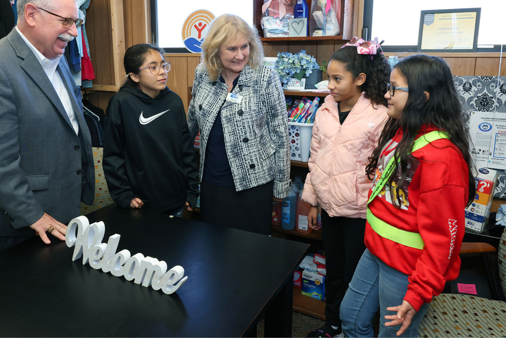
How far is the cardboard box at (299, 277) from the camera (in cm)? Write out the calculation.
Edge pixels: (299, 267), (296, 287)
Actual size ≈ 13.0 cm
Apparent size = √((299 − 296)² + (287 − 267)²) = 20 px
Focal length ≈ 390 px
Distance = focal length × actual size / apparent size = 390 × 13.0 / 20 = 253.5 cm
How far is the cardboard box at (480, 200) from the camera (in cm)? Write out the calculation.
Edge pixels: (488, 168), (472, 229)
Actual size ≈ 31.3 cm
Apparent size = √((488 − 472)² + (229 − 168)²) = 63 px
Distance = focal length × actual size / apparent size = 390 × 31.3 / 63 = 193.8 cm
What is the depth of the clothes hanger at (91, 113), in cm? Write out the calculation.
Edge pixels: (83, 108), (99, 120)
Actual size ≈ 18.1 cm
Apparent size = √((99 − 83)² + (120 − 108)²) = 20 px
Distance = focal length × actual size / apparent size = 390 × 18.1 / 20 = 353.0 cm
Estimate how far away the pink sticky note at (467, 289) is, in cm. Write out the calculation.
Edge pixels: (457, 288), (476, 289)
Actual size ≈ 9.9 cm
Apparent size = √((476 − 457)² + (289 − 288)²) = 19 px
Distance = focal length × actual size / apparent size = 390 × 9.9 / 19 = 203.2 cm
